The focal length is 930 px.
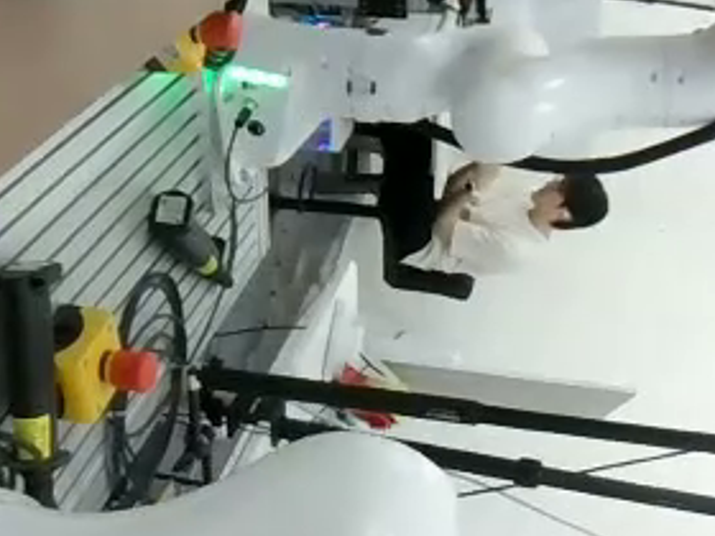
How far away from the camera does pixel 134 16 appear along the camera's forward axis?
0.668 m

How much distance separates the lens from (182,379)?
43.81 inches

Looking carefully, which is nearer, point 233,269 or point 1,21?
point 1,21

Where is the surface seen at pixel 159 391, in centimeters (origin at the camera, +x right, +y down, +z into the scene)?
(-22.7, 14.3, 104.3)

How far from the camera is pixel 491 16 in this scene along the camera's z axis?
2.698 meters

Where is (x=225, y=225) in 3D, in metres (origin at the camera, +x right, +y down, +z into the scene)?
(-0.170, -0.056, 1.197)

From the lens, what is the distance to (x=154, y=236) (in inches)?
39.96

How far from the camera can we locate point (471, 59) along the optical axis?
3.528 feet

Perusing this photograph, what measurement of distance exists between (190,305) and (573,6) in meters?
1.872

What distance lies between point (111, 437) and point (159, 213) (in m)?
0.254

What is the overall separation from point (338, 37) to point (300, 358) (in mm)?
449

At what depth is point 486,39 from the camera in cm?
107.2

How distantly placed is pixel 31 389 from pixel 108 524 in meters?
0.313

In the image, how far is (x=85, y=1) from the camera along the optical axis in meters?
0.583

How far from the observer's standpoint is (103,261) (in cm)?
90.6

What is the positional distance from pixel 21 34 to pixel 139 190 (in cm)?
46.5

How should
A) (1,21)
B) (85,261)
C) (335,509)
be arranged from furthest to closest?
(85,261), (1,21), (335,509)

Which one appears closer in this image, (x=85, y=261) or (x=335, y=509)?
(x=335, y=509)

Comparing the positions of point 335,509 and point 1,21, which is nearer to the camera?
point 335,509

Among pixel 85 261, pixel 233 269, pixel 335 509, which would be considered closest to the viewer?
pixel 335 509

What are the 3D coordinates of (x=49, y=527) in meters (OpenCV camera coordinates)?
(-0.155, 0.132, 0.439)

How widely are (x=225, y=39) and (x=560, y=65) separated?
14.60 inches

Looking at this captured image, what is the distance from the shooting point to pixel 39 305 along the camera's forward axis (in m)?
0.711
